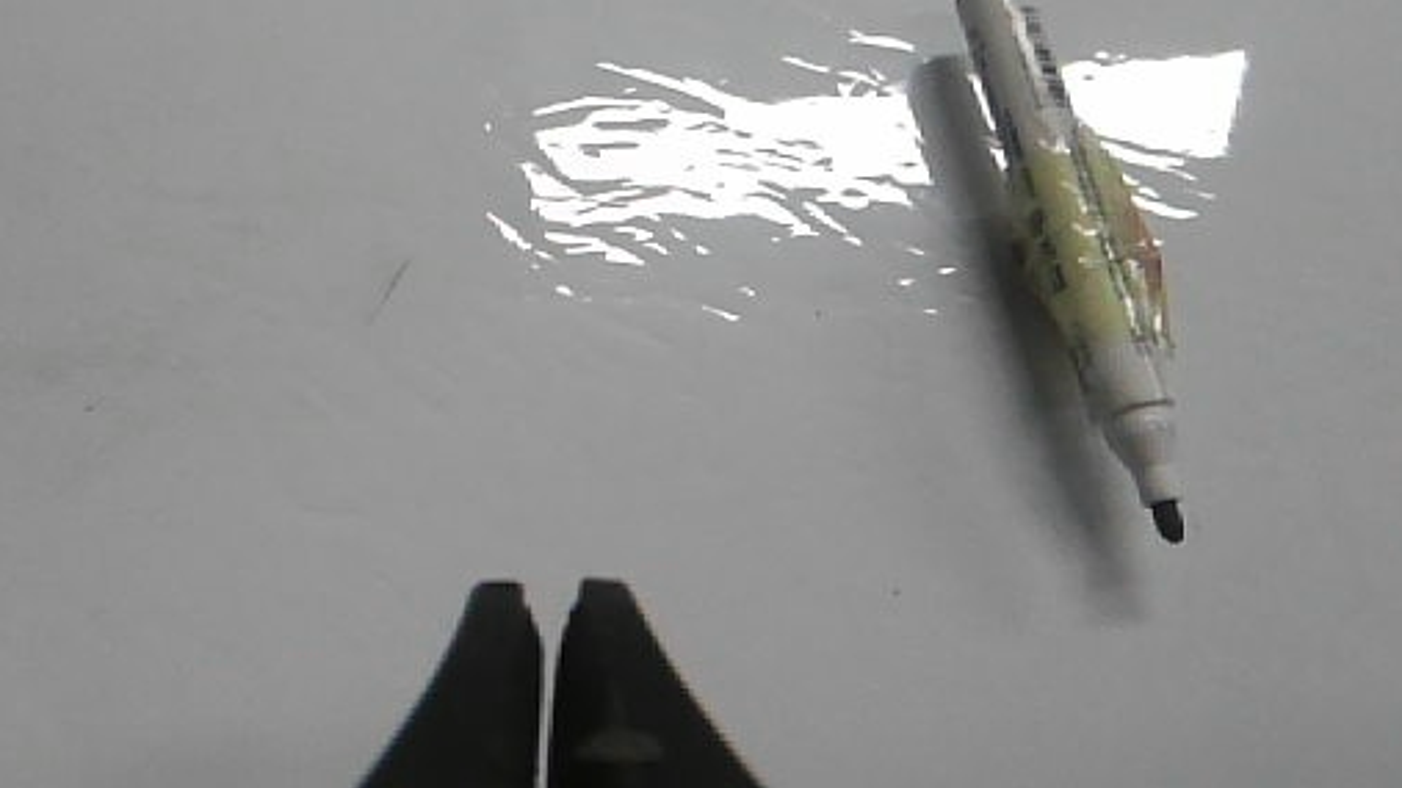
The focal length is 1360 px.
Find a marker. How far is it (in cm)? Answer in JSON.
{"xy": [1090, 264], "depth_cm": 27.6}
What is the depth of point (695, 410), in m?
0.293
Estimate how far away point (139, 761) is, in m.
0.271
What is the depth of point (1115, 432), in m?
0.269
